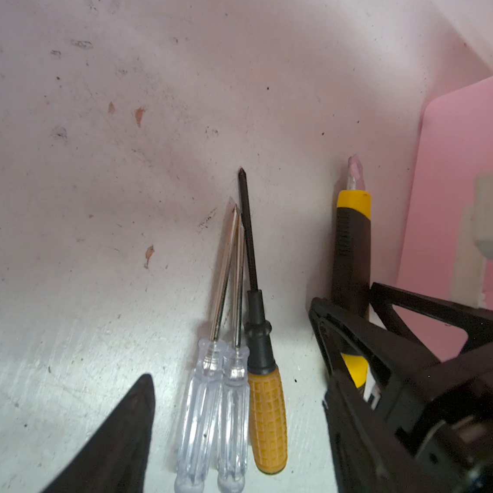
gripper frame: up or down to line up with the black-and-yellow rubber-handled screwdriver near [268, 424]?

down

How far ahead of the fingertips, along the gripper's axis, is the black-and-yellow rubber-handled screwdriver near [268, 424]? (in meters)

about 0.038 m

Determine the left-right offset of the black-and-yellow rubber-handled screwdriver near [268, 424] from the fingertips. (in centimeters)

right by 1.8 cm

